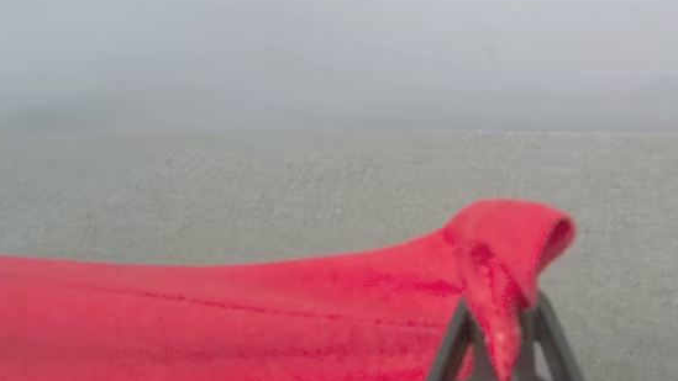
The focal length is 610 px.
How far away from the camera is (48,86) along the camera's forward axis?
0.719 meters

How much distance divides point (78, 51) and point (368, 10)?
30.5 cm

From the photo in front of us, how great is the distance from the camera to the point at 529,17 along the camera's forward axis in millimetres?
441

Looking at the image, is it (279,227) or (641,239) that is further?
(279,227)

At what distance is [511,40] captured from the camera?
0.461 m

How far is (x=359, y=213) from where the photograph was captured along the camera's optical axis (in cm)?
33.7

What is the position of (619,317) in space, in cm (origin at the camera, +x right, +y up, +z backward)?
(11.9, -5.4, -23.8)

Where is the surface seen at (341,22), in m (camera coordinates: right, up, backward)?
(0.005, 0.131, -0.510)

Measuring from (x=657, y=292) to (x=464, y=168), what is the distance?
0.131 m

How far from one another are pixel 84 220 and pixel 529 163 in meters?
0.279

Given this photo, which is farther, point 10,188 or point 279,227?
point 10,188

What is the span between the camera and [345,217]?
339 mm

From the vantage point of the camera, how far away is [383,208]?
13.10 inches

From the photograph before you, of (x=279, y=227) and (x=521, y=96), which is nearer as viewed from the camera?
(x=279, y=227)

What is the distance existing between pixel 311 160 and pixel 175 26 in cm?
25.5

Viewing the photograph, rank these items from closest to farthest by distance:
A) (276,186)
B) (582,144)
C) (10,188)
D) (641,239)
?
(641,239) < (582,144) < (276,186) < (10,188)

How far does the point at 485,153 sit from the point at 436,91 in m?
0.201

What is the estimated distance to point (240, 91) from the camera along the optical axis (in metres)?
0.618

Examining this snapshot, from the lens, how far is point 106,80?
0.675 meters

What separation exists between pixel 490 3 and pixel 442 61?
0.070m

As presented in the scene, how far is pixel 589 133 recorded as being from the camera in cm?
32.0

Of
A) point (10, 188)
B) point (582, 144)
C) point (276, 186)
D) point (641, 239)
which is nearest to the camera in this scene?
point (641, 239)

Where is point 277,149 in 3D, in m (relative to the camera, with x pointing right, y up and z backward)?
(-0.036, 0.025, -0.407)
